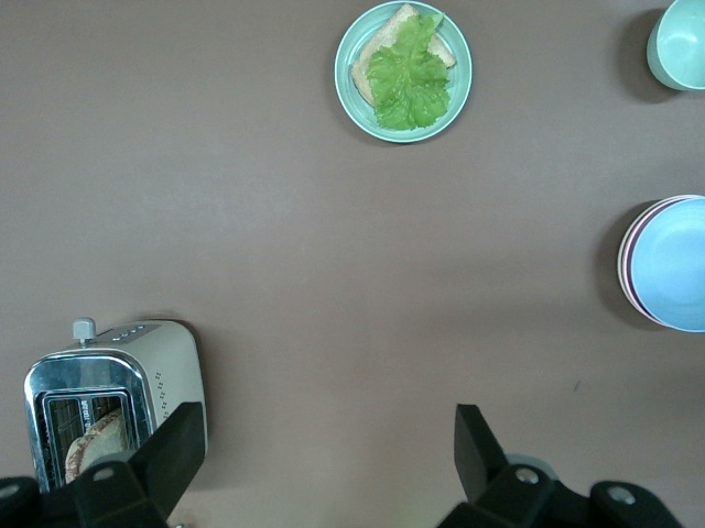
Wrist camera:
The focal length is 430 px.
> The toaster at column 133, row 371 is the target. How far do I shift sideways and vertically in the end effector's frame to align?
Left by 26.3 cm and down by 9.5 cm.
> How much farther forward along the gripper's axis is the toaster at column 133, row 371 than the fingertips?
Approximately 35.0 cm.
